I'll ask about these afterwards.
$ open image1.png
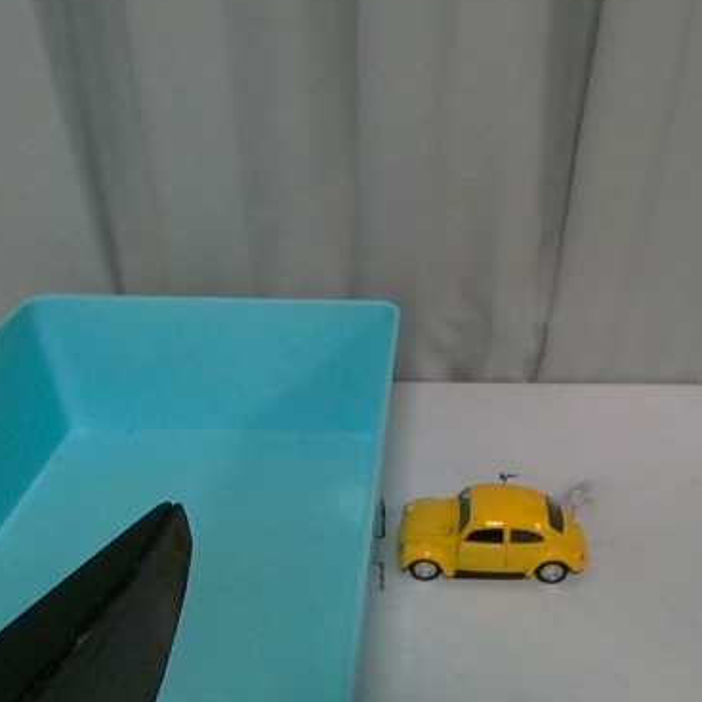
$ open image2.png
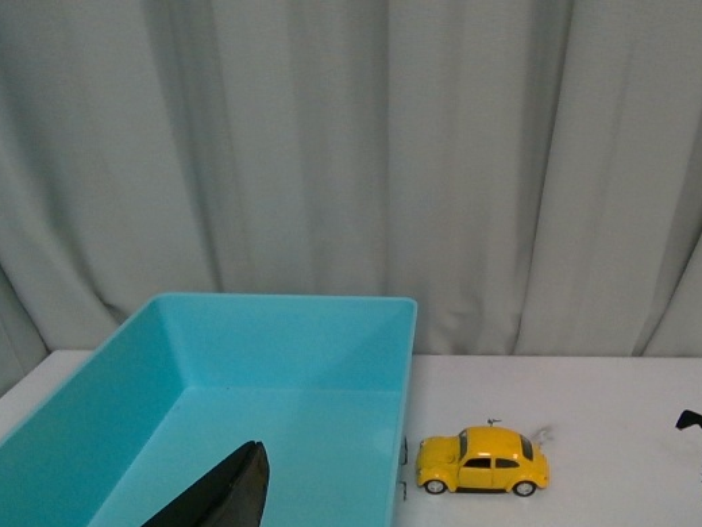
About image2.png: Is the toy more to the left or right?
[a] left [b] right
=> b
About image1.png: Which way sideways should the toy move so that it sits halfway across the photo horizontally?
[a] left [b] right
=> a
